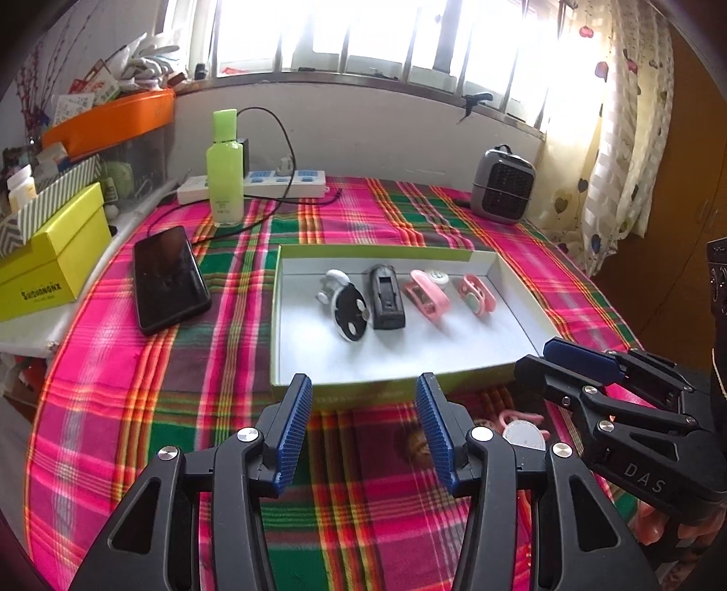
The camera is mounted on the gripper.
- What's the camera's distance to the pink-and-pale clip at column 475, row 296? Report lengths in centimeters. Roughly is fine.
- It's 26cm away.
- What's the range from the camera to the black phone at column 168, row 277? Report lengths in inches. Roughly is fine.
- Estimated at 9in.
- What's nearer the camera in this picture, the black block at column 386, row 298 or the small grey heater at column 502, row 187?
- I'd say the black block.
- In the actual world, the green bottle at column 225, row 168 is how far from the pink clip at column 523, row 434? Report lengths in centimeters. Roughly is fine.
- Estimated: 39cm.
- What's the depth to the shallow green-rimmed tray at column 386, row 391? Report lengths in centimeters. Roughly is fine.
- The camera is 17cm from the shallow green-rimmed tray at column 386, row 391.
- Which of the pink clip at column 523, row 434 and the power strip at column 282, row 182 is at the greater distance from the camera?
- The power strip.
